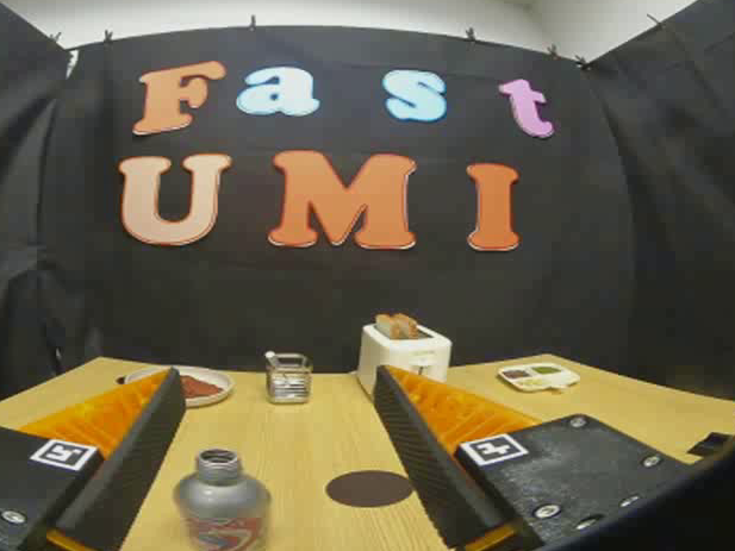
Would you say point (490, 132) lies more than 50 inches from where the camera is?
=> No.
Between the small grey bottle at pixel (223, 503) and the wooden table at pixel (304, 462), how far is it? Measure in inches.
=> ~12.6 inches
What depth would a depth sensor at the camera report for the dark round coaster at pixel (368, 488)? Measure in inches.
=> Maybe 16.3 inches.
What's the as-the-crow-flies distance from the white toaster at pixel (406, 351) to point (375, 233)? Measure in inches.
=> The distance is about 14.7 inches.
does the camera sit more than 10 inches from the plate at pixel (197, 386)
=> Yes.
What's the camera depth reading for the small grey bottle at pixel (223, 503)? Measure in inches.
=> The depth is 7.3 inches.
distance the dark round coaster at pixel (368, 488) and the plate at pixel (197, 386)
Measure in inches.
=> I get 17.2 inches.
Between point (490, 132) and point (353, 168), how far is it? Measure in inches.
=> Roughly 15.8 inches in a straight line.
